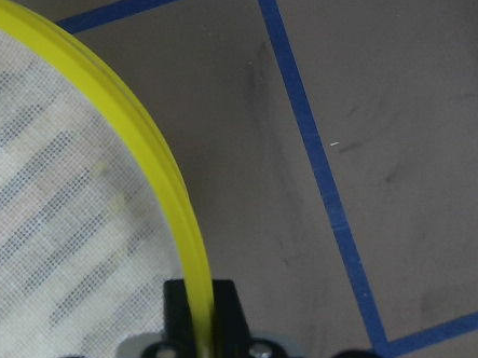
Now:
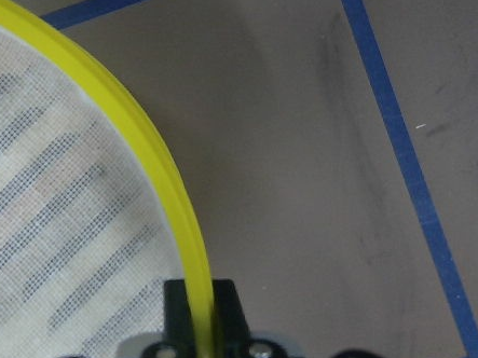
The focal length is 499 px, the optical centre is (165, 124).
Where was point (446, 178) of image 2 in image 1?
[356, 190]
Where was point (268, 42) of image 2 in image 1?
[202, 66]
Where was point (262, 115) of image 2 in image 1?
[196, 131]
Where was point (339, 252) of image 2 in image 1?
[260, 253]
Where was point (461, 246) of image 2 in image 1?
[368, 250]
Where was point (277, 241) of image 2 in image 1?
[206, 241]
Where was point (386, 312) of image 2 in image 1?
[301, 306]
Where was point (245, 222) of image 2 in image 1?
hidden
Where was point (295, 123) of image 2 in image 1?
[224, 138]
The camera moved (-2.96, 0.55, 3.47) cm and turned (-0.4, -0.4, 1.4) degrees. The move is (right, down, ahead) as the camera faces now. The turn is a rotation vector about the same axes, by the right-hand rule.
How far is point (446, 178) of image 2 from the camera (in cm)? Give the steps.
In image 1: (356, 190)
Lens distortion: small
Without the rotation = (356, 190) rotated by (0.4, 0.4, -1.4) degrees = (361, 182)
Parallax in x = 361 − 446 = -85 px
Pixels from centre = 361 − 165 = 196 px
Depth = (focal length × move right − pixels from centre × move ahead) ÷ parallax = (499 × (-2.96) − 196 × 3.47) ÷ (-85) = (-1477.04 − 680.12) ÷ (-85) = -2157.16 ÷ (-85) = 25.4 cm
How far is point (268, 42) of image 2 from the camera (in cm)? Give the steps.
In image 1: (202, 66)
Lens distortion: small
Without the rotation = (202, 66) rotated by (0.4, 0.4, -1.4) degrees = (204, 62)
Parallax in x = 204 − 268 = -64 px
Pixels from centre = 204 − 165 = 39 px
Depth = (focal length × move right − pixels from centre × move ahead) ÷ parallax = (499 × (-2.96) − 39 × 3.47) ÷ (-64) = (-1477.04 − 135.33) ÷ (-64) = -1612.37 ÷ (-64) = 25.2 cm
